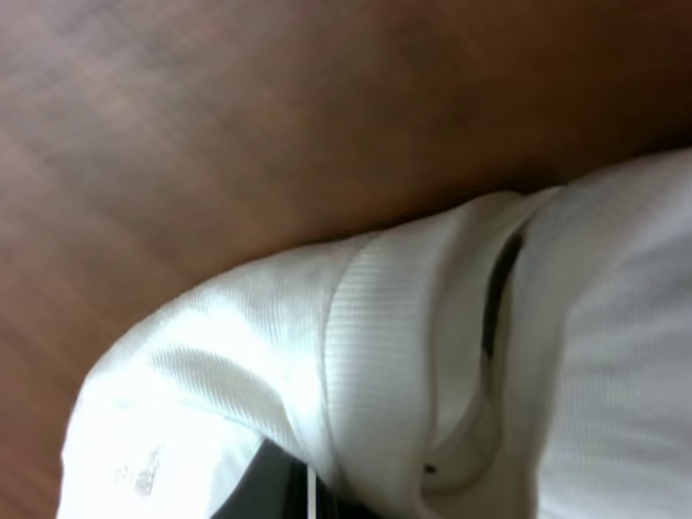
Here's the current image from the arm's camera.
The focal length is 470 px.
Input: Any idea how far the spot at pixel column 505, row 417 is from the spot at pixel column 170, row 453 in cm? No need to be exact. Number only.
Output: 7
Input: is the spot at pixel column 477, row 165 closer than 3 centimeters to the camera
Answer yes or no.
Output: no
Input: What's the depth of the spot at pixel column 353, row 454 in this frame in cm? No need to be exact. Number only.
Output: 7
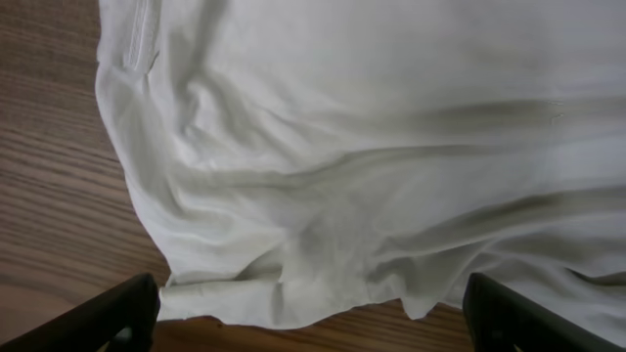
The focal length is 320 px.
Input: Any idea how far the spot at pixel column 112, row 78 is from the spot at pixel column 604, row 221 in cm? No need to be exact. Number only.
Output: 30
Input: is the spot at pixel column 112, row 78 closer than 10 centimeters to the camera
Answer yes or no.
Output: no
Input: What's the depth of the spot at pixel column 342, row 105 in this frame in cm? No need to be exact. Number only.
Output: 16
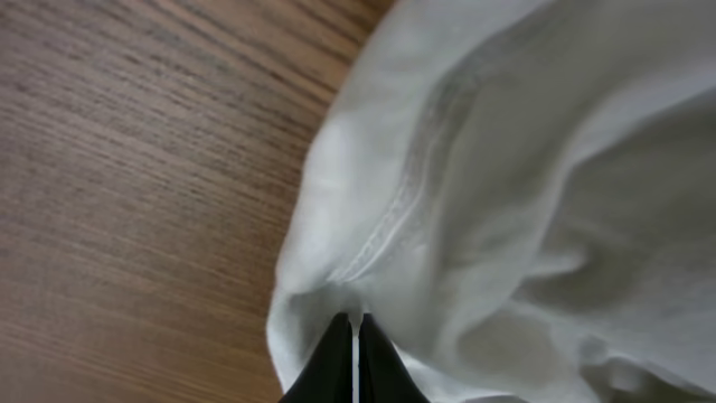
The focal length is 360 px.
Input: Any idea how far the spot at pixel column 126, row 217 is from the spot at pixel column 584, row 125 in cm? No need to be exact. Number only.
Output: 10
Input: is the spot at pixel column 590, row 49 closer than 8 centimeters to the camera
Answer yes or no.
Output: yes
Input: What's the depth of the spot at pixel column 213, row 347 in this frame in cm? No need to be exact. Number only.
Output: 12
